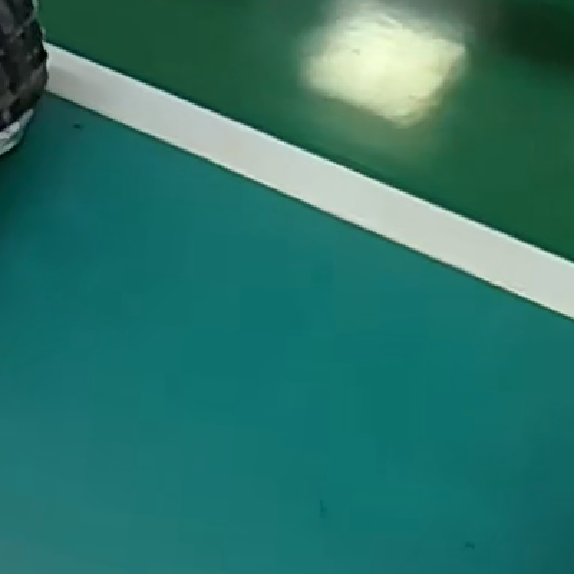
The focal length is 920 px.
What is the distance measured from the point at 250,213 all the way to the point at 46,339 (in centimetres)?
16.5

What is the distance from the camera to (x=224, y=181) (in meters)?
0.651

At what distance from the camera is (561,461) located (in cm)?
50.3

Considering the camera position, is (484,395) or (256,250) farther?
(256,250)

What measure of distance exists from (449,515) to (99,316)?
0.252m

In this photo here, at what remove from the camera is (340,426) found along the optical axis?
541mm

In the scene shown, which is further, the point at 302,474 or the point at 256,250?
the point at 256,250

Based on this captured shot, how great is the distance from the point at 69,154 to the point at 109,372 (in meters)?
0.178

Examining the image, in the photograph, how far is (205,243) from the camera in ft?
2.056

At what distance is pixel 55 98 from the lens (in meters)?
0.678

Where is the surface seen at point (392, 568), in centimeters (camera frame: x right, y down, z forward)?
(5.7, 15.3, 48.6)

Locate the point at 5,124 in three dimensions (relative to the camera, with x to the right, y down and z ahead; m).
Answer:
(-0.195, -0.111, 0.642)

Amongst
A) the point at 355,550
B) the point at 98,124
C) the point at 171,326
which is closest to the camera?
the point at 355,550

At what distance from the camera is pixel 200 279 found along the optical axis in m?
0.611

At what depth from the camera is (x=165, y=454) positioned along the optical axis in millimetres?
531

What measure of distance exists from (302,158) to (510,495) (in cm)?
27.7

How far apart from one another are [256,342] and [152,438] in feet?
0.310

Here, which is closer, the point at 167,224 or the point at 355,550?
the point at 355,550

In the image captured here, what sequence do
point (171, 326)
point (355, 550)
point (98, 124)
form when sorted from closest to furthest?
point (355, 550)
point (171, 326)
point (98, 124)

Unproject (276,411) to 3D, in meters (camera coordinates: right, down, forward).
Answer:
(-0.007, 0.076, 0.552)

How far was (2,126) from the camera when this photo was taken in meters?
0.636

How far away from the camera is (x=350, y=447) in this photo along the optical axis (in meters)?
0.532

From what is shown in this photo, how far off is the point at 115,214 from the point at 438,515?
0.299m
